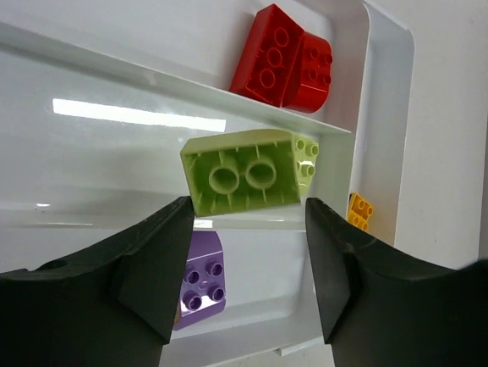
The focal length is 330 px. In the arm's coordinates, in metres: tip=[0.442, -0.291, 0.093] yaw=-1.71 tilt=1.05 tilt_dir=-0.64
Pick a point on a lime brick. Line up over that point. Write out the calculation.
Lime brick: pixel (248, 173)
Spot straight below the gripper: (253, 204)
Error right in the image: about -0.014 m
Error up in the image: about 0.015 m
Image right, in the arm's axes = (cos(yaw), sin(yaw)) = (cos(-1.71), sin(-1.71)) = (-0.139, -0.990)
Image up, in the arm's axes = (-sin(yaw), cos(yaw)) = (0.990, -0.139)
Move = error right * image right + error up * image up = -0.014 * (-0.139, -0.990) + 0.015 * (0.990, -0.139) = (0.017, 0.012) m
Goal = tip + move = (0.442, -0.291) + (0.017, 0.012) = (0.459, -0.279) m
Distance to move = sqrt(0.017^2 + 0.012^2) = 0.021 m
Lined up before moving (within 0.02 m)? 0.021 >= 0.02, so no
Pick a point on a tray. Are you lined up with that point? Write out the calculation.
Tray: pixel (383, 130)
Spot straight below the gripper: (253, 204)
Error right in the image: about 0.200 m
Error up in the image: about 0.047 m
Image right, in the arm's axes = (cos(yaw), sin(yaw)) = (cos(-1.71), sin(-1.71)) = (-0.139, -0.990)
Image up, in the arm's axes = (-sin(yaw), cos(yaw)) = (0.990, -0.139)
Move = error right * image right + error up * image up = 0.200 * (-0.139, -0.990) + 0.047 * (0.990, -0.139) = (0.019, -0.205) m
Goal = tip + move = (0.442, -0.291) + (0.019, -0.205) = (0.461, -0.496) m
Distance to move = sqrt(0.019^2 + (-0.205)^2) = 0.206 m
Lined up (within 0.02 m)? 0.206 >= 0.02, so no
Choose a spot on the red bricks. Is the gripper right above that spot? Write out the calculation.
Red bricks: pixel (282, 57)
Spot straight below the gripper: (253, 204)
Error right in the image: about 0.062 m
Error up in the image: about 0.089 m
Image right, in the arm's axes = (cos(yaw), sin(yaw)) = (cos(-1.71), sin(-1.71)) = (-0.139, -0.990)
Image up, in the arm's axes = (-sin(yaw), cos(yaw)) = (0.990, -0.139)
Move = error right * image right + error up * image up = 0.062 * (-0.139, -0.990) + 0.089 * (0.990, -0.139) = (0.079, -0.074) m
Goal = tip + move = (0.442, -0.291) + (0.079, -0.074) = (0.521, -0.365) m
Distance to move = sqrt(0.079^2 + (-0.074)^2) = 0.108 m
Lined up (within 0.02 m)? 0.108 >= 0.02, so no
